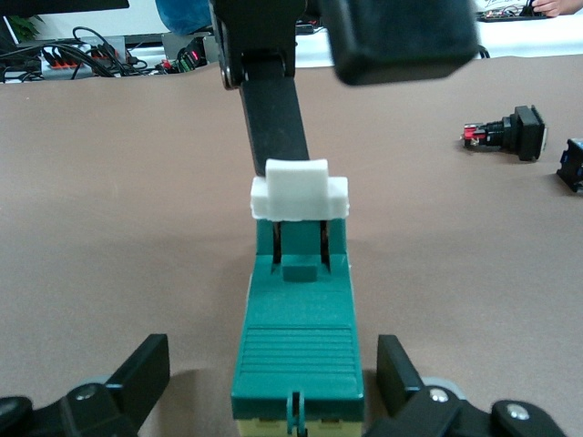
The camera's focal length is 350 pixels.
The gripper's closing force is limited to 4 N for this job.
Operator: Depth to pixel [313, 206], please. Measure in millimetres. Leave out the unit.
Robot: 151
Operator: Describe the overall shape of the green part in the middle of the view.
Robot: Long and roughly rectangular, slightly tapered
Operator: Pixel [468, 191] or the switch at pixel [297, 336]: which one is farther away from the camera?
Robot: pixel [468, 191]
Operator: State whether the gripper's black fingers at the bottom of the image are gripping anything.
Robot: The two black fingers are open and don't appear to be gripping anything.
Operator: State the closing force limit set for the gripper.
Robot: The gripper's closing force is limited to 4 N.
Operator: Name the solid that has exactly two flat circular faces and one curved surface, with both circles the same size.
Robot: A cylinder
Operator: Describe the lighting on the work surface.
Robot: Fairly even indoor light
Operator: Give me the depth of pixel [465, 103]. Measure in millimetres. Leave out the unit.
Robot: 440
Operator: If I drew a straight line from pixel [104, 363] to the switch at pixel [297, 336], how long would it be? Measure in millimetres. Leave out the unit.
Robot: 93
